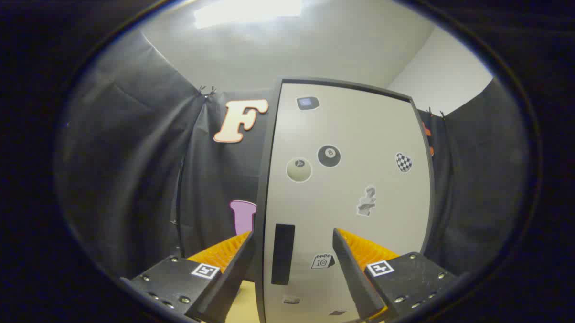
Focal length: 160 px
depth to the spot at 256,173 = 56.8 centimetres
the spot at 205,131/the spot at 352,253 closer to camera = the spot at 352,253
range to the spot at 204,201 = 53.4 centimetres
